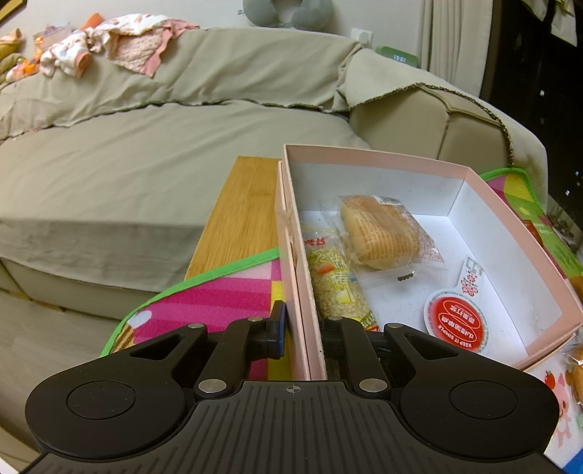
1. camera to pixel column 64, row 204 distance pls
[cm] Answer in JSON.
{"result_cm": 38.0}
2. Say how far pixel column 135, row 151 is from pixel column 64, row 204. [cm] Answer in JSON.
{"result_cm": 18.9}
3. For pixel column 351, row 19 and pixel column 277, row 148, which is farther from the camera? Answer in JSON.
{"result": "pixel column 351, row 19"}
